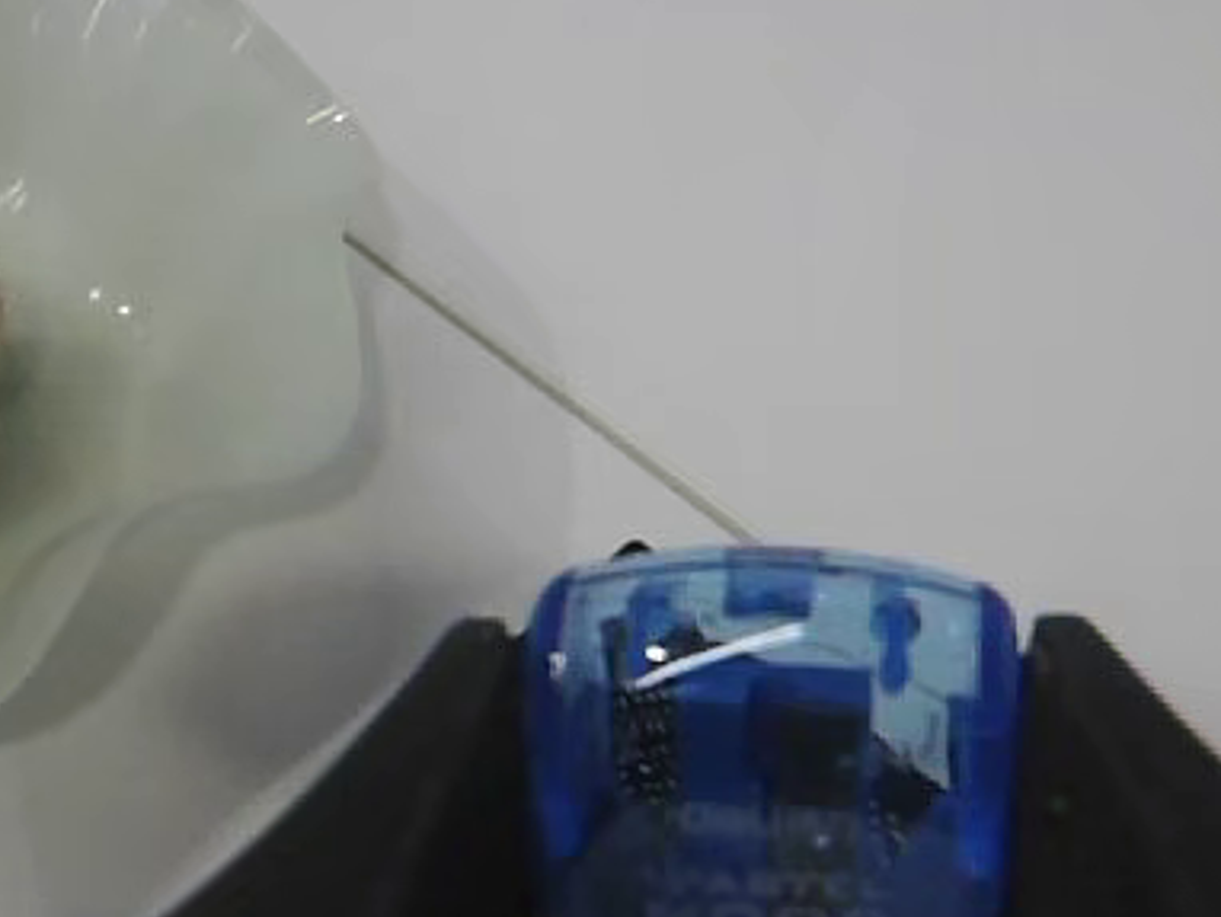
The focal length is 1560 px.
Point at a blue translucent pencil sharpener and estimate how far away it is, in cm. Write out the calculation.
Location: (771, 733)
Edge pixels: (536, 804), (1009, 827)
Size in the image = √((1009 - 536)² + (827 - 804)²) = 474 px
Physical size ≈ 3.3 cm
Distance from the camera = focal length · physical size / size in the image = 1560 · 3.3 / 474 = 10.9 cm
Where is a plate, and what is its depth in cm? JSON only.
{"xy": [17, 68], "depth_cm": 32.9}
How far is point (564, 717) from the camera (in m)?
0.11
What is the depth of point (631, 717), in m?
0.11
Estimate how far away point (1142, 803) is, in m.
0.09
